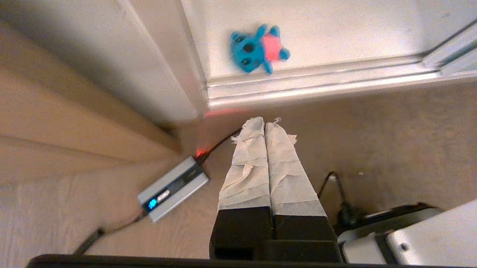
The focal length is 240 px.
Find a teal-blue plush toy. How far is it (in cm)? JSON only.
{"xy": [257, 49], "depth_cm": 74.6}
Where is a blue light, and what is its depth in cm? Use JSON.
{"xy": [153, 202], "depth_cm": 75.4}
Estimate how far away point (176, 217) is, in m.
0.797
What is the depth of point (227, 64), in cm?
81.6
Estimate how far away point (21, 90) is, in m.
0.261
